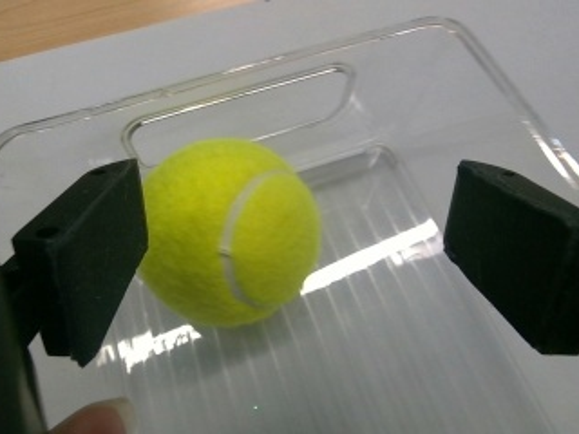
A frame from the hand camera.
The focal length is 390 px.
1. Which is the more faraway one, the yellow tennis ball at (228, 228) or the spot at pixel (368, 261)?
the spot at pixel (368, 261)
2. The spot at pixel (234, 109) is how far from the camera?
208 mm
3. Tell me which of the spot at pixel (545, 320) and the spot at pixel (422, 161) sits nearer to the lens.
the spot at pixel (545, 320)
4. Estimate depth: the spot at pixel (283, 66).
223 mm
